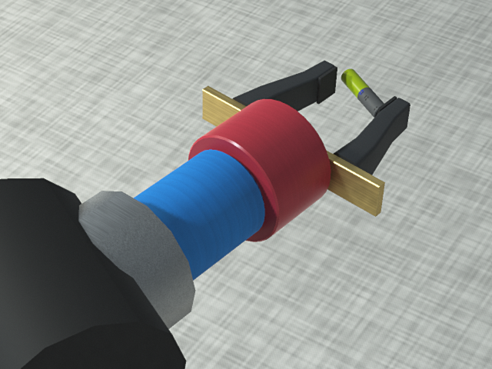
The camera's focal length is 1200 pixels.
| distance camera to the battery at <361, 91> (millimetres) | 747 |
| straight-line distance the battery at <361, 91> to pixel <171, 61> (millimetres) | 571 |
| distance camera to pixel <171, 61> (millimetres) | 1293 |
| lens-to-pixel <354, 214> distance (millimetres) | 1107 |
